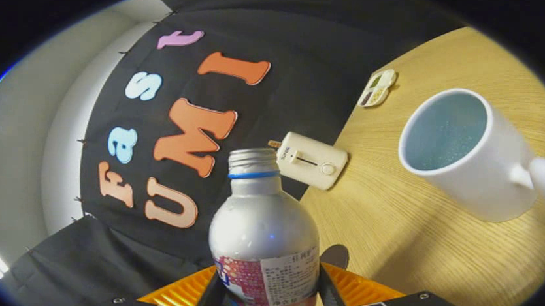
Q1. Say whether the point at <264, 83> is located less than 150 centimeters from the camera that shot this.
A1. Yes.

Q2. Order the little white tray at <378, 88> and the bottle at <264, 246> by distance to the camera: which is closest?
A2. The bottle.

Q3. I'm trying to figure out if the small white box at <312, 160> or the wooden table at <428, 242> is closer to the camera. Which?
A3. The wooden table.

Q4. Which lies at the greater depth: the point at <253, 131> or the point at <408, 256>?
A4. The point at <253, 131>.

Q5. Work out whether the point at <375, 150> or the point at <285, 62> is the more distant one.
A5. The point at <285, 62>.

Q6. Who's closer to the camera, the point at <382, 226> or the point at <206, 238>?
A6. The point at <382, 226>.

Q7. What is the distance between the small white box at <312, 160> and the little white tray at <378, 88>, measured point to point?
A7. 26.4 centimeters.

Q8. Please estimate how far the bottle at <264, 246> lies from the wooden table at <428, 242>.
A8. 13.2 centimeters.

